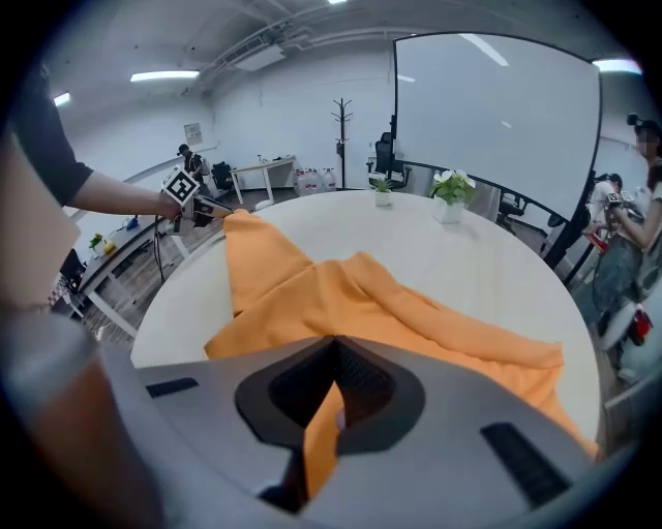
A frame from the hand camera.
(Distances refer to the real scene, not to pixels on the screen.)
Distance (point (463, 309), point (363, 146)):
9.8 feet
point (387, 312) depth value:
0.6 feet
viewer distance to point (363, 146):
7.6 feet
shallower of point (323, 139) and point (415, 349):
point (415, 349)
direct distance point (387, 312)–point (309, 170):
10.6 feet
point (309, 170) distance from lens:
9.1 feet
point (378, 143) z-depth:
6.7 feet
